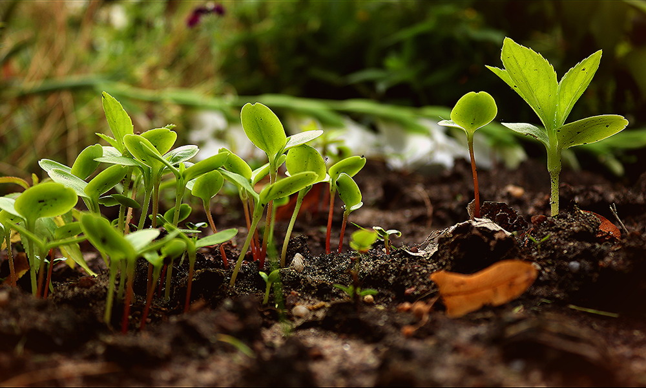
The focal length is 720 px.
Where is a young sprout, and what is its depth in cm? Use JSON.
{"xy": [553, 105], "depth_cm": 25.2}
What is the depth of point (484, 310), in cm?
22.3
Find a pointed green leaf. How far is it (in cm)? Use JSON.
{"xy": [532, 79], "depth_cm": 24.8}
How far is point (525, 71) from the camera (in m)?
0.247
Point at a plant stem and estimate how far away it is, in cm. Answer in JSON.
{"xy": [475, 176], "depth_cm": 27.0}
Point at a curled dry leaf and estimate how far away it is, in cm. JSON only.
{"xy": [484, 286], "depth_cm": 22.0}
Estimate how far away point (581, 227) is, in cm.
25.6
